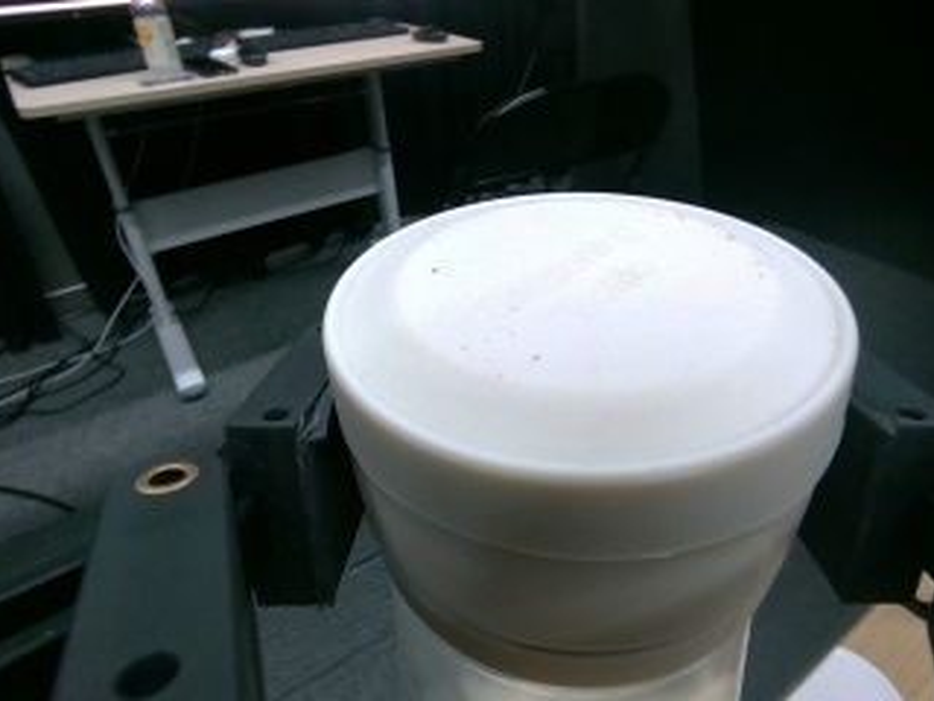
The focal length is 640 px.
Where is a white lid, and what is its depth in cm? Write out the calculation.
Position in the image: (588, 343)
Endpoints: (331, 373), (850, 373)
Size in pixels = 850 − 331 = 519 px
Physical size ≈ 5.6 cm
Distance from the camera = focal length × physical size ÷ size in pixels = 640 × 5.6 ÷ 519 = 6.9 cm
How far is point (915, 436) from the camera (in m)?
0.074
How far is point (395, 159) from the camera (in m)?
2.205
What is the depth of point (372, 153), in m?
2.001
